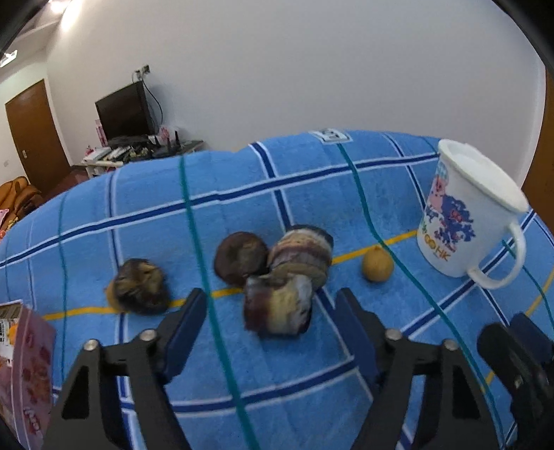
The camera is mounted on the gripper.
* **estimated depth of the spot at (x=157, y=166):** 7 inches.
* **estimated depth of the spot at (x=267, y=115):** 42 inches.
* **estimated depth of the spot at (x=253, y=194):** 7 inches.
* **estimated depth of the spot at (x=426, y=212):** 6 inches.
* **estimated depth of the spot at (x=190, y=124):** 50 inches.
